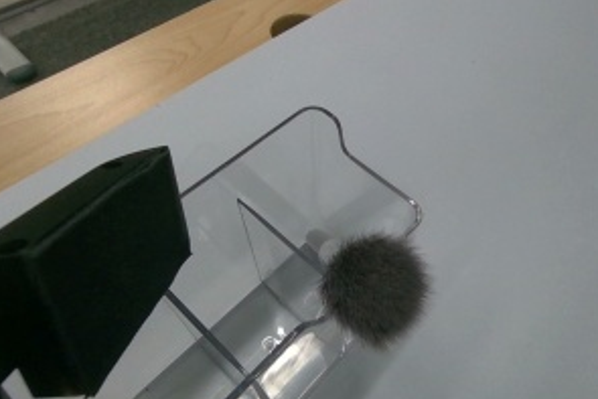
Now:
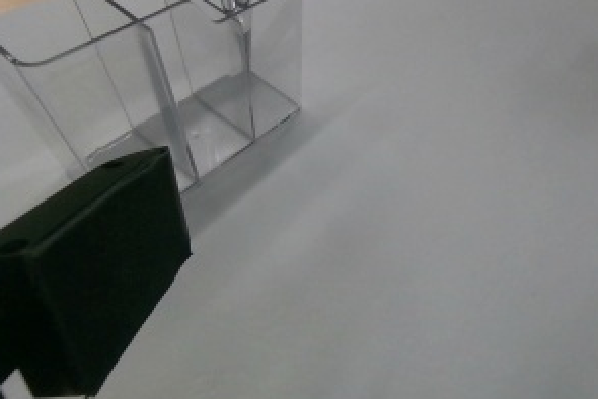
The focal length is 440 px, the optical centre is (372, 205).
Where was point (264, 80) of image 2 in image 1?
hidden
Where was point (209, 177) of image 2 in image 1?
out of view
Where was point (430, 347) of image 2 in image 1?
out of view
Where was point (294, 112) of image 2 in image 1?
hidden
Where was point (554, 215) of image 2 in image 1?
out of view
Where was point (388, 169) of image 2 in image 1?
[502, 390]
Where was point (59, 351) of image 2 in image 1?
on the gripper
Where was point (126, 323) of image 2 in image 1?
on the gripper
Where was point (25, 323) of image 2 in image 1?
on the gripper
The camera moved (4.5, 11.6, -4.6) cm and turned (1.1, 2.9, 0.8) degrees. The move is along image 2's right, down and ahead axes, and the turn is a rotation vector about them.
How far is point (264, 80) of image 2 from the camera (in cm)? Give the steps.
In image 1: hidden, so can't triangulate
Depth: about 23.3 cm
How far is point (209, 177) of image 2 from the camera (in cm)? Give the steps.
In image 1: out of view, so can't triangulate
Depth: about 24.3 cm
